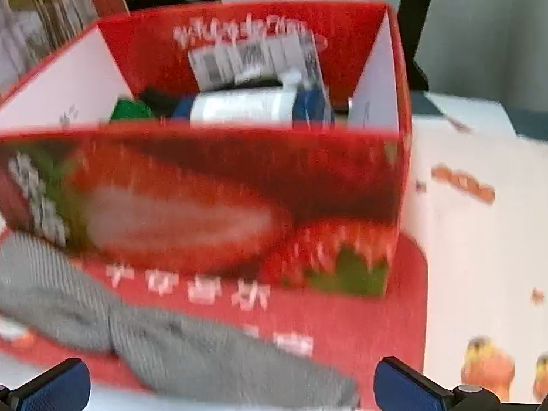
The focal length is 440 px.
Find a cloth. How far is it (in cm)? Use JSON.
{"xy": [186, 357], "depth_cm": 25.0}
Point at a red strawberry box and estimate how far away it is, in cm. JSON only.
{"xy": [299, 206], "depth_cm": 23.6}
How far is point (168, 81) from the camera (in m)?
0.444
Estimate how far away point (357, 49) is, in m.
0.361
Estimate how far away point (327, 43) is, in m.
0.367
